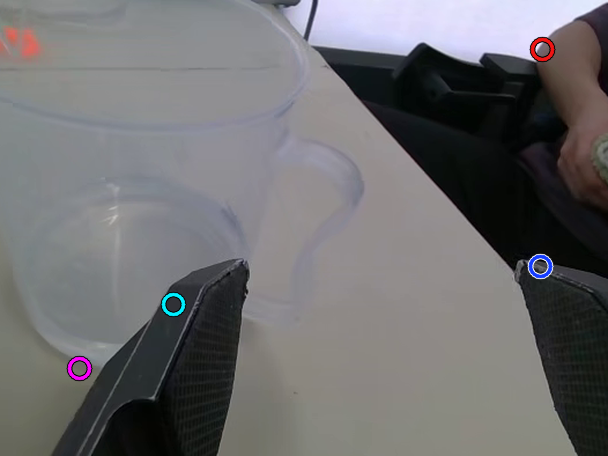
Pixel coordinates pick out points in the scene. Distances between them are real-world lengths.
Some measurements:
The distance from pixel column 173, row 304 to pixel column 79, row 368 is 10 centimetres.
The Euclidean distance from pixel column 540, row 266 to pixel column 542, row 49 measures 85 centimetres.
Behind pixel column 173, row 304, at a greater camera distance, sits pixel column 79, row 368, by 8 centimetres.
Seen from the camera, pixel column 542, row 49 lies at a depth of 79 centimetres.
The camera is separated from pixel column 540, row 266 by 9 centimetres.
